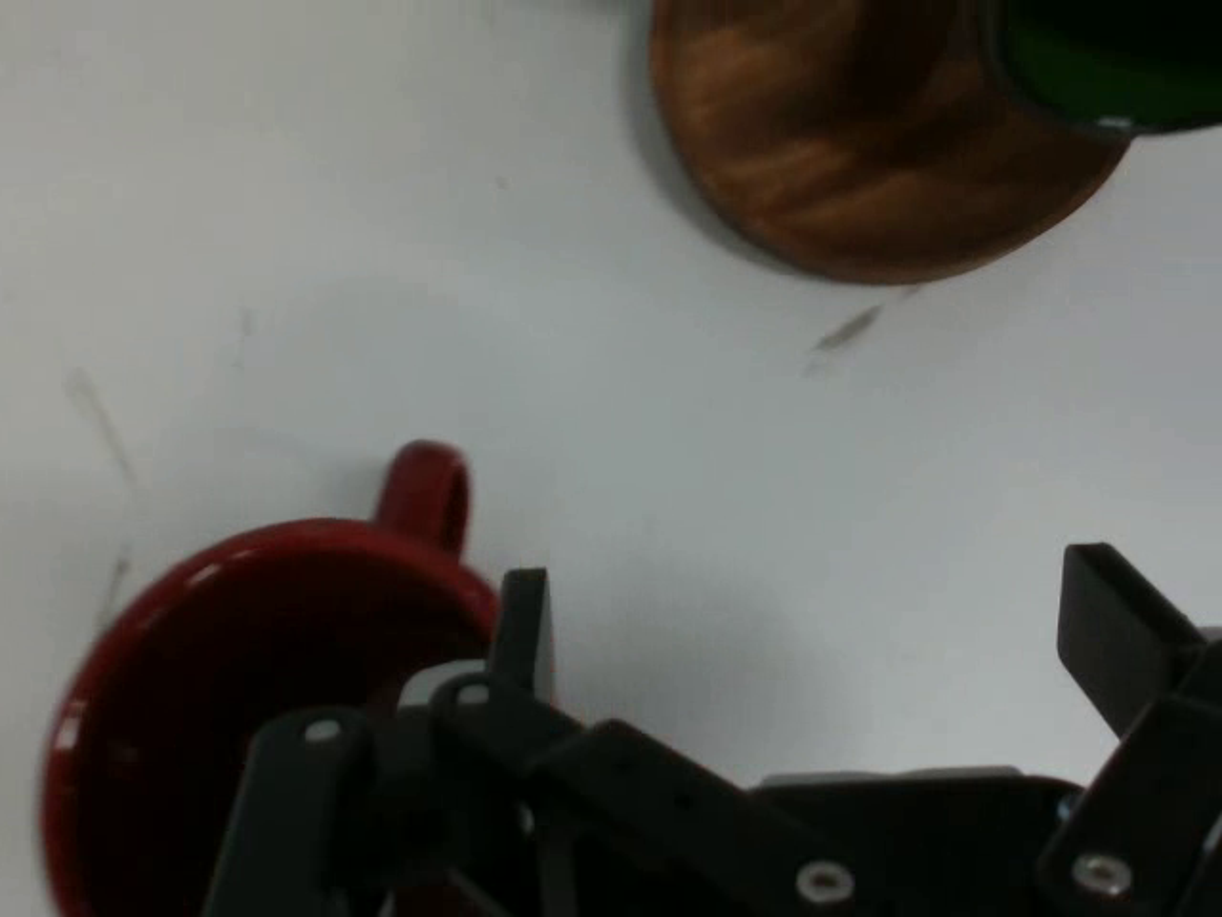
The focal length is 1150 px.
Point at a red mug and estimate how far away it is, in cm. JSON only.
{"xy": [210, 709], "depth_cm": 26.6}
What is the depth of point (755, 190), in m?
0.34
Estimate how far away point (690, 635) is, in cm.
31.5
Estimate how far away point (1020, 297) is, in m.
0.34
